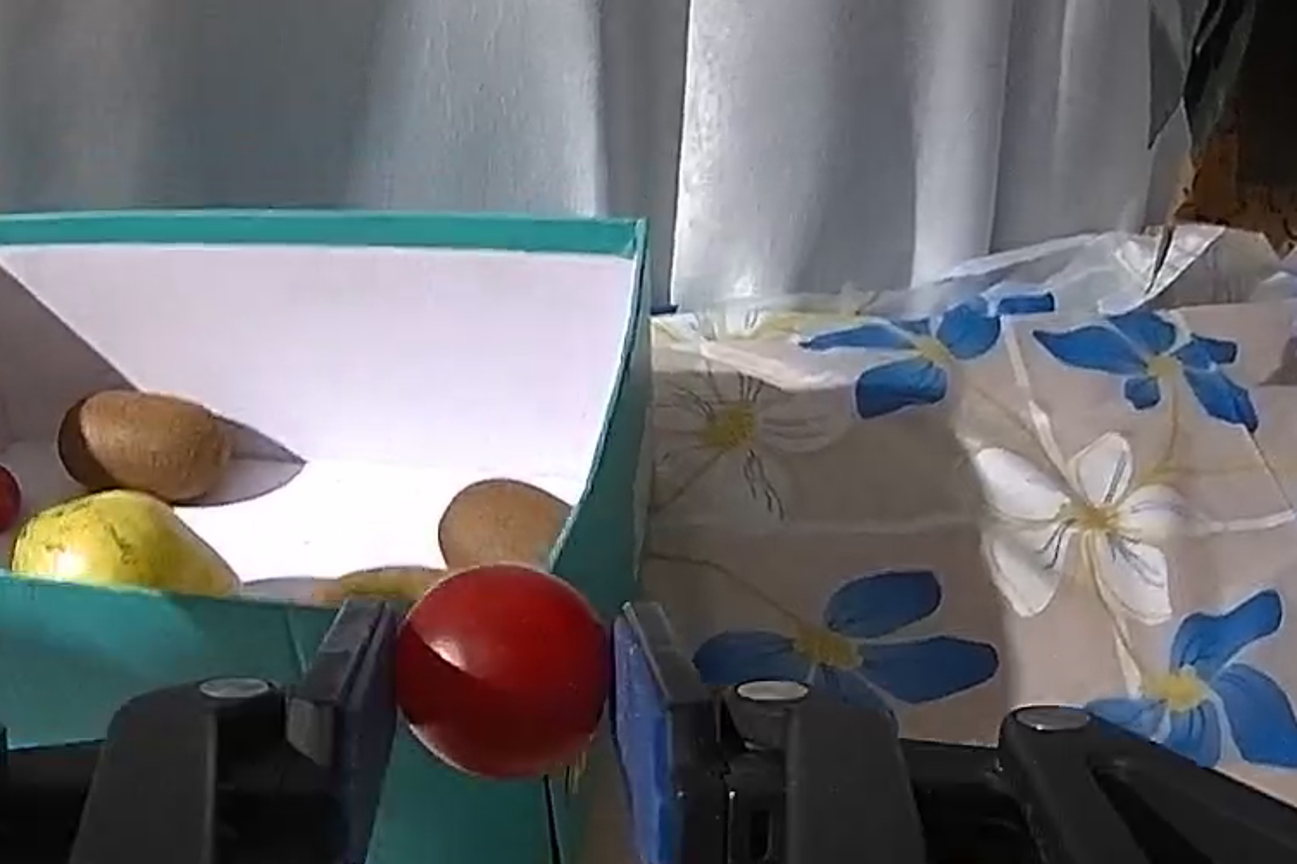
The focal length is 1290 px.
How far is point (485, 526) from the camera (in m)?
0.416
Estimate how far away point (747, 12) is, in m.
0.532
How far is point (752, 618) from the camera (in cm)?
41.1
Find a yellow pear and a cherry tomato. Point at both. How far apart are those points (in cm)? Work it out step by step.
Yellow pear: pixel (119, 538), depth ~ 37.8 cm
Cherry tomato: pixel (502, 663), depth ~ 13.0 cm
Difference in the image plane ~ 11.9 cm
Depth difference = 37.8 - 13.0 = 24.8 cm
Straight-line distance = sqrt(difference in the image plane**2 + depth difference**2) = sqrt(11.9**2 + 24.8**2) = 27.5 cm
